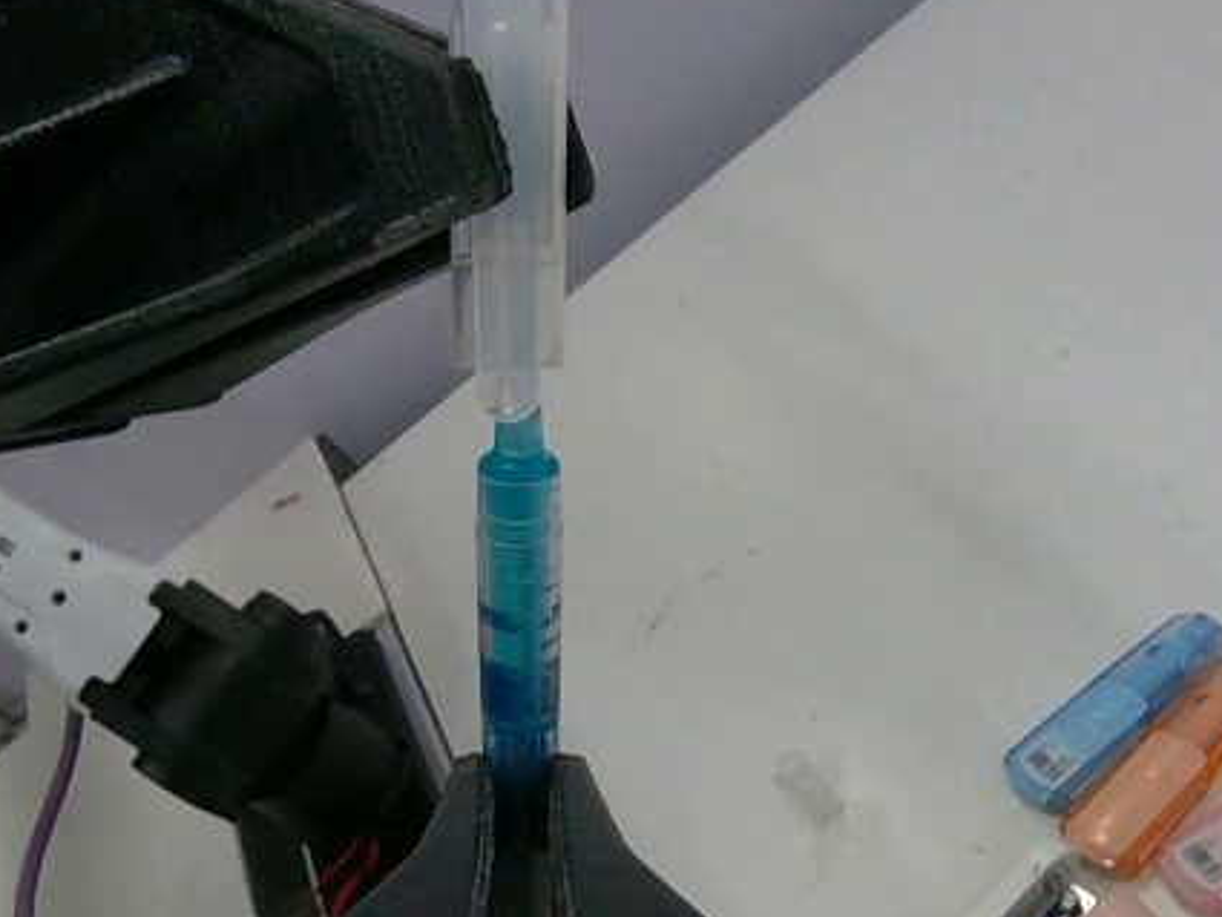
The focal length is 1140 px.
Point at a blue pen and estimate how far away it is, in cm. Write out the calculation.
Pixel: (1065, 757)
Endpoints: (1022, 797), (1203, 616)
Size in pixels = √((1203 - 1022)² + (797 - 616)²) = 256 px
Actual size ≈ 8.6 cm
Distance from the camera = focal length × actual size / size in pixels = 1140 × 8.6 / 256 = 38.3 cm
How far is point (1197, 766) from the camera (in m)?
0.350
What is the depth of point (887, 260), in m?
0.563
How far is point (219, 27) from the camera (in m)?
0.103
